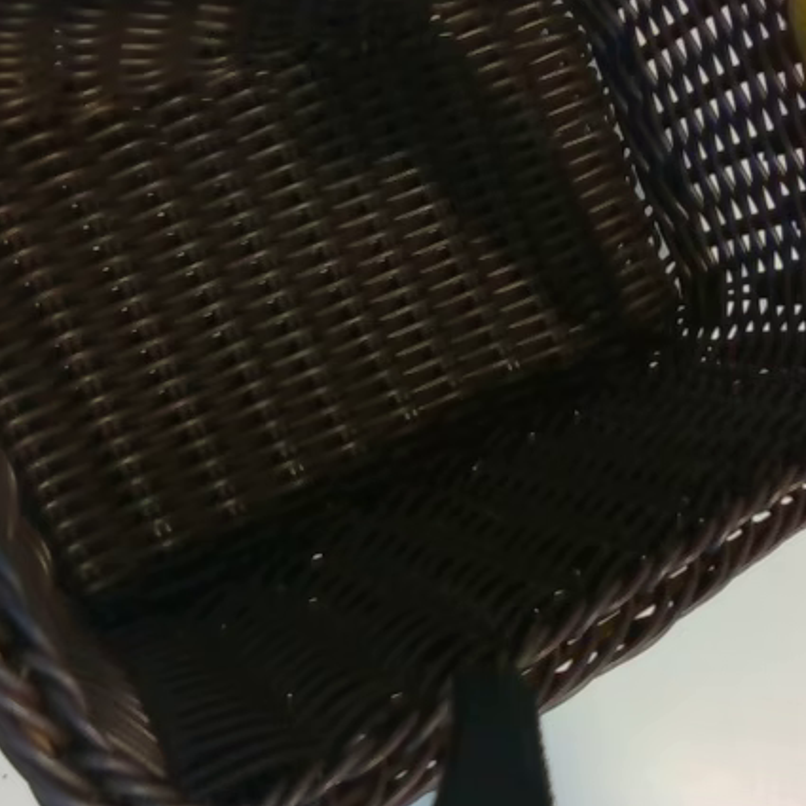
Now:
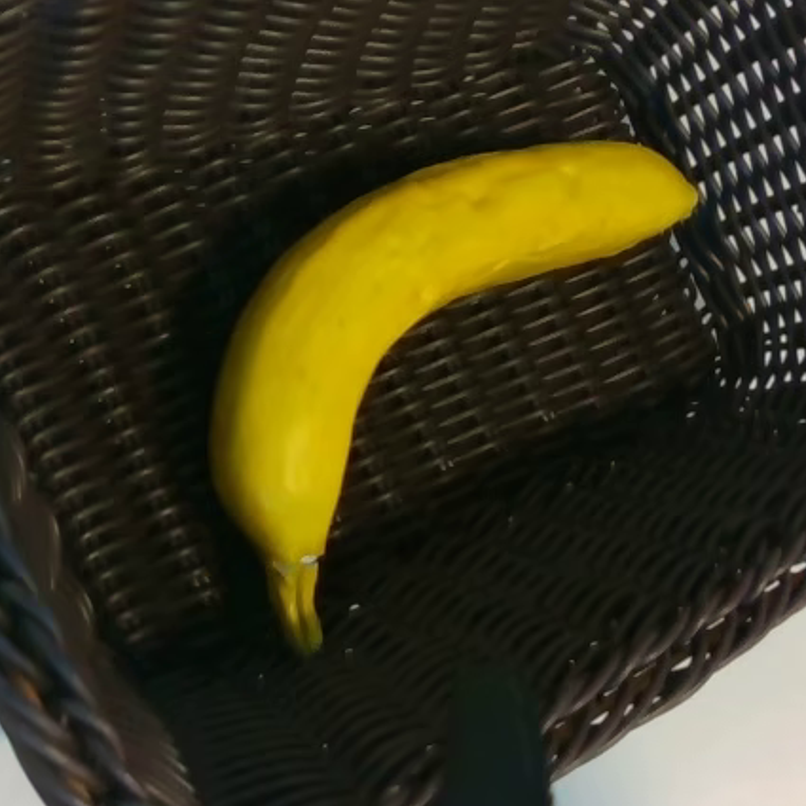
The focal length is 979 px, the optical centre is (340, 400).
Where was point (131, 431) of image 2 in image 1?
[90, 377]
